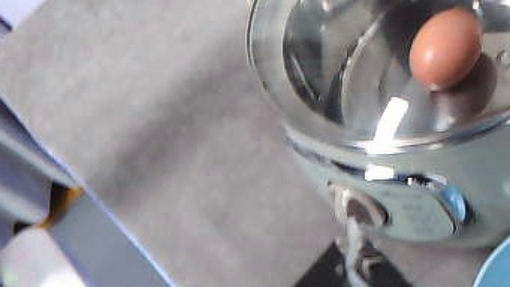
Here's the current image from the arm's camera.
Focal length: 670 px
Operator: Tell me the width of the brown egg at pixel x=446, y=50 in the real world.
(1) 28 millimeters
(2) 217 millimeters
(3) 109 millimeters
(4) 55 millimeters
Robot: 4
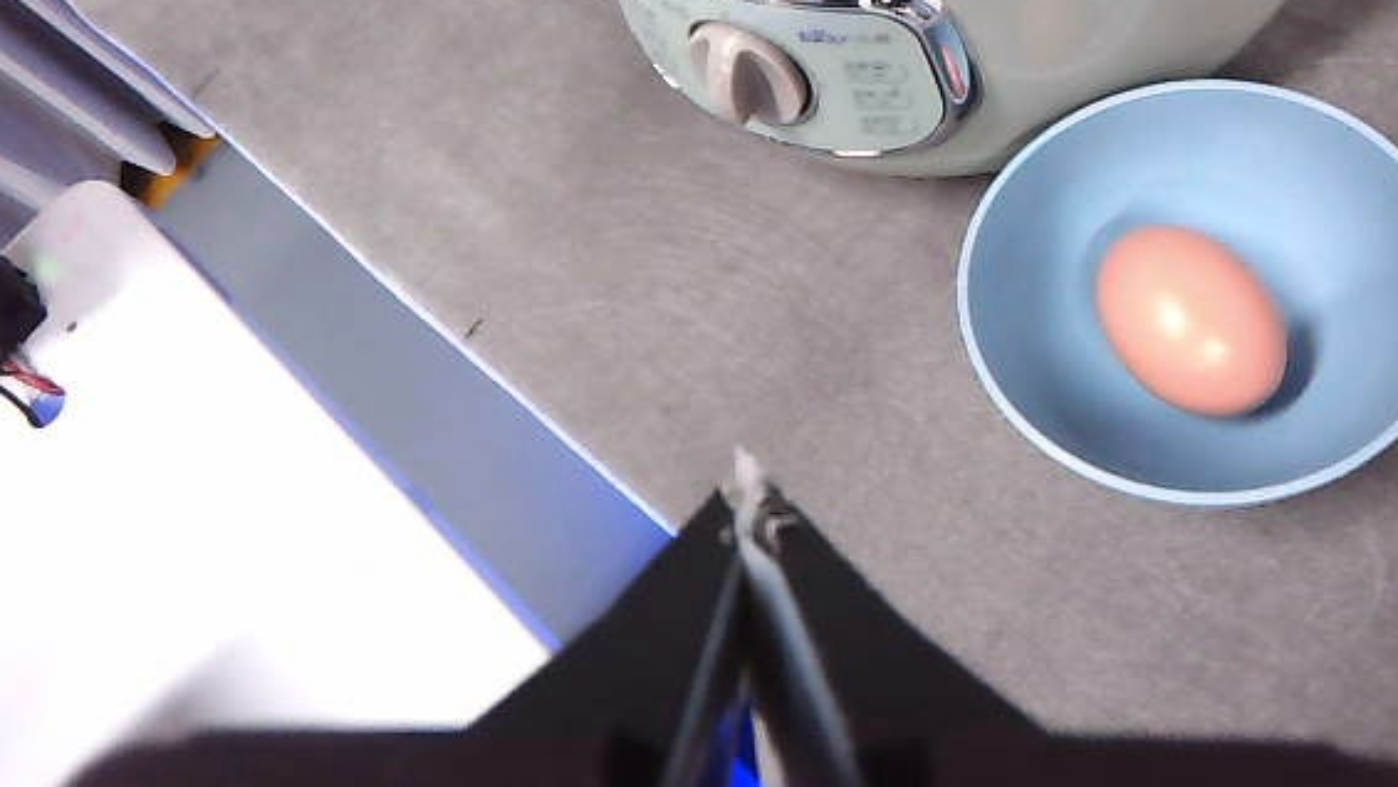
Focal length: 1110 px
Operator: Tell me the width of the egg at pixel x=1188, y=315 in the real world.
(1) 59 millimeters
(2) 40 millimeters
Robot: 1
